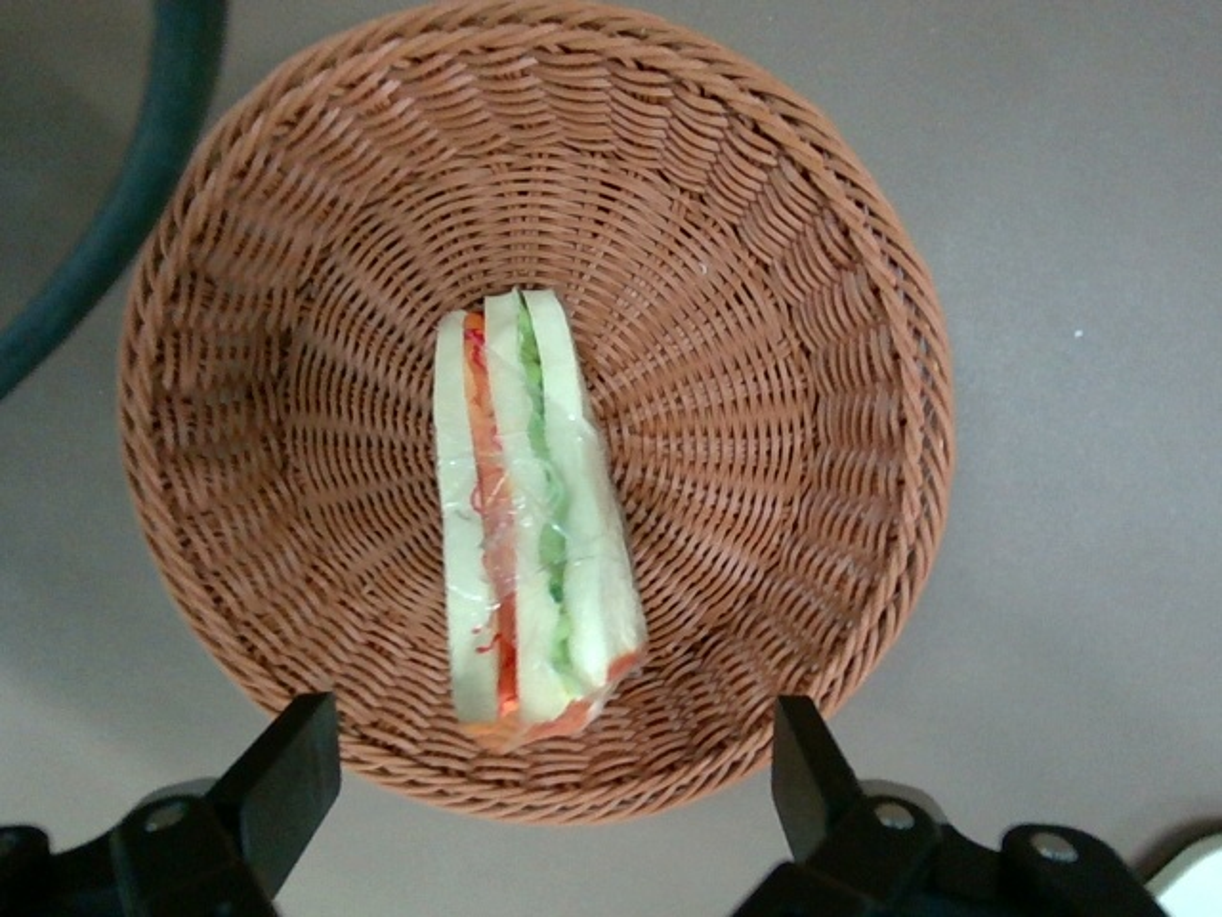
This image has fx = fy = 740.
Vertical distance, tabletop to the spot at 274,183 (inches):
1.6
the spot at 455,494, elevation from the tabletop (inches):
3.4
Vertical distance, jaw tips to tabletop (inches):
6.1
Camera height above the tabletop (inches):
11.8
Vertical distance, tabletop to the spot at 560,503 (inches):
3.5
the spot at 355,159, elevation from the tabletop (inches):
1.2
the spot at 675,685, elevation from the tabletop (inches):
0.9
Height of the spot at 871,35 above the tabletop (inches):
0.0
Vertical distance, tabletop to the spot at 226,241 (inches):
1.7
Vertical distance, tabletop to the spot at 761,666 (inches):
1.5
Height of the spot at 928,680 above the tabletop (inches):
0.0
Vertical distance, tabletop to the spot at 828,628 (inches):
1.9
